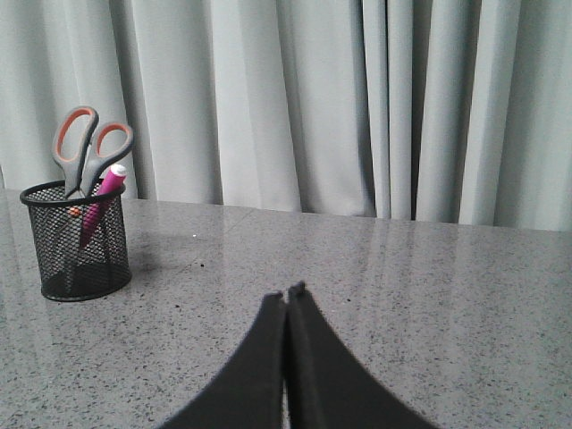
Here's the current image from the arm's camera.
Question: Find the depth of point x=418, y=179. Use cm. Tell me briefly.
Answer: Its depth is about 64.3 cm.

Question: Find the depth of point x=508, y=54. Use cm. Tell me briefly.
Answer: Its depth is about 55.5 cm.

Question: Find the depth of point x=207, y=170. Use cm. Tell me briefly.
Answer: Its depth is about 72.0 cm.

Question: Find the depth of point x=270, y=71. Use cm. Tell me briefly.
Answer: Its depth is about 63.2 cm.

Question: Find the depth of point x=517, y=394. Use cm. Tell me briefly.
Answer: Its depth is about 28.4 cm.

Question: Find the depth of point x=549, y=356. Use cm. Tell me briefly.
Answer: Its depth is about 32.2 cm.

